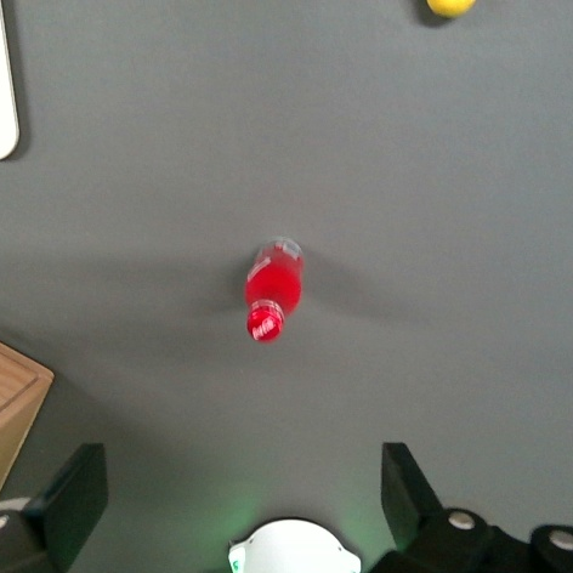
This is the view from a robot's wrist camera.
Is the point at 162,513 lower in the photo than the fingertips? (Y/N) Y
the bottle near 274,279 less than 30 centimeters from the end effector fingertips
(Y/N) Y
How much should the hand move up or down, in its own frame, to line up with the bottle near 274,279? 3.3 centimeters up
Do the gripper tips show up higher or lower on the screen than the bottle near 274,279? lower
